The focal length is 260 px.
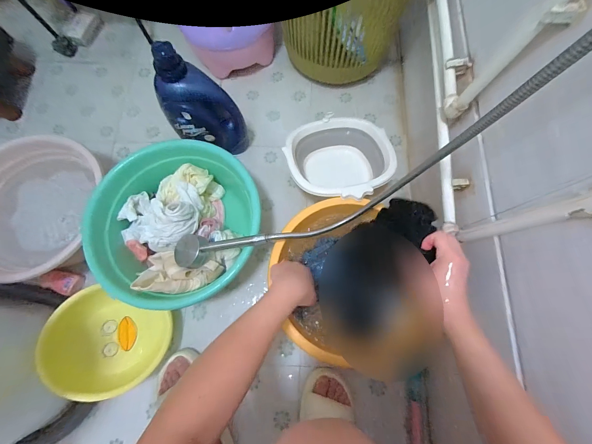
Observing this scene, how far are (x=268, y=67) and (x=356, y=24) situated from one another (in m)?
0.310

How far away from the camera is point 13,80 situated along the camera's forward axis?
32.85 inches

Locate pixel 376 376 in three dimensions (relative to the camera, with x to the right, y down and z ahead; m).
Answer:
(0.195, 0.376, 0.621)

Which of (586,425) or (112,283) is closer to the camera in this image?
(586,425)

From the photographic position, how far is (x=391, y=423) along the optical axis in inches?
22.83

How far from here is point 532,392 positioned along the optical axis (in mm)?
334

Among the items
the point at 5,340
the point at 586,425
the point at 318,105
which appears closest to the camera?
the point at 586,425

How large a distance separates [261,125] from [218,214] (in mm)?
314

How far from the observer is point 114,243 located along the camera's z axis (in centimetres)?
60.4

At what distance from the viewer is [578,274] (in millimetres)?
283

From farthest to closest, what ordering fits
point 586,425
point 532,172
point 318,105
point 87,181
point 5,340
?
point 318,105, point 87,181, point 5,340, point 532,172, point 586,425

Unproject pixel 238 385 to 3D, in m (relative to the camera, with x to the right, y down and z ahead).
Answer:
(-0.065, 0.187, 0.292)

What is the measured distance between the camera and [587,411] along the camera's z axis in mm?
269

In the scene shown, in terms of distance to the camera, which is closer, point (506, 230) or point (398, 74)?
point (506, 230)

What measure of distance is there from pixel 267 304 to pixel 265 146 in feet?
1.837

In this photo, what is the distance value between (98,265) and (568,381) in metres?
0.784

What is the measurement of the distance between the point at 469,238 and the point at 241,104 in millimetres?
719

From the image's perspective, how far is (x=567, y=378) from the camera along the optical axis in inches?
11.35

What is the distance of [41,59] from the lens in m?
0.895

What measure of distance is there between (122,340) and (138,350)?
0.045 meters

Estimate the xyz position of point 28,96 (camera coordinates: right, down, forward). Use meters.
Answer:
(-0.903, -0.425, 0.861)

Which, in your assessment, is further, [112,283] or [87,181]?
[87,181]

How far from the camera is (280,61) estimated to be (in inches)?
33.98
